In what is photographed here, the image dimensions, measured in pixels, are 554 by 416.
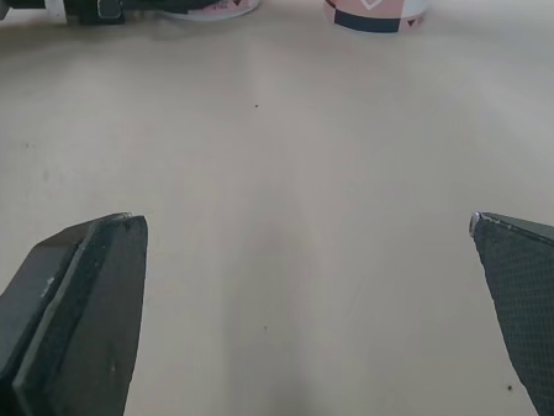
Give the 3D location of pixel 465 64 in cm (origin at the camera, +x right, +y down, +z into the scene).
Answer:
(10.5, -7.9, 26.8)

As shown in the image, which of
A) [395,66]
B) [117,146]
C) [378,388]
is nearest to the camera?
[378,388]

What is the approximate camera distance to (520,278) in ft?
0.285

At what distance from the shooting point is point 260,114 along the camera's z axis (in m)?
0.228

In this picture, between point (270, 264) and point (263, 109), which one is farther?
point (263, 109)

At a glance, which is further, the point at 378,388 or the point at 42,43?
the point at 42,43

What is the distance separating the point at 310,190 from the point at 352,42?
137 mm

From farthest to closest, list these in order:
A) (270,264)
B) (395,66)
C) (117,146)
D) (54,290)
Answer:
1. (395,66)
2. (117,146)
3. (270,264)
4. (54,290)

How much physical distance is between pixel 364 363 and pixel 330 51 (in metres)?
0.193

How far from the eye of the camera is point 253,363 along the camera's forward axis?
0.448 ft

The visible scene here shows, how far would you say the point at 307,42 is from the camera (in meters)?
0.285

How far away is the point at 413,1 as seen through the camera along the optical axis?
286mm

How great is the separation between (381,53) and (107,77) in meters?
0.152

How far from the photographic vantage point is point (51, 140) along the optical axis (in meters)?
0.209

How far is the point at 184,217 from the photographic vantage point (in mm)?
177

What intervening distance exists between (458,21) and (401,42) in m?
0.056

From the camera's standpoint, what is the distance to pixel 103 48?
0.274 metres

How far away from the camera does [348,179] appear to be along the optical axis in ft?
0.638

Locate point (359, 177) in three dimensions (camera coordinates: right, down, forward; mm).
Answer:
(33, -12, 196)

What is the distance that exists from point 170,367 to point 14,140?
13.6 cm

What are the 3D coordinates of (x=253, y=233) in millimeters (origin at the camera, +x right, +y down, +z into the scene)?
(-8, 9, 172)

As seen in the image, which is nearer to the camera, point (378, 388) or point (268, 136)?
point (378, 388)
